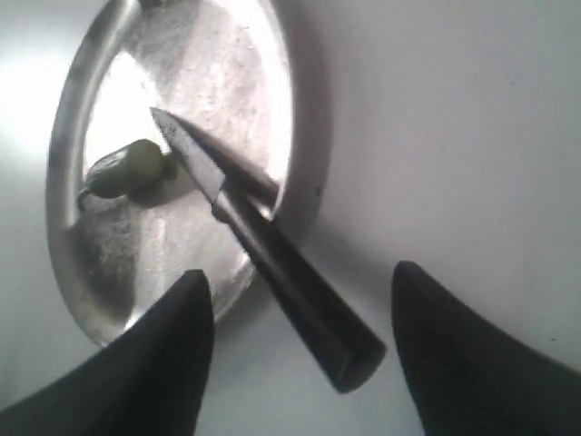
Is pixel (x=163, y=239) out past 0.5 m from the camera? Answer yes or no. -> no
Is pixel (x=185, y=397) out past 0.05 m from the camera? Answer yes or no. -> yes
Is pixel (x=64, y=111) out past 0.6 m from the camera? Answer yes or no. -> no
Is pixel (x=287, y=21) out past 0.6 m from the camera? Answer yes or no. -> no
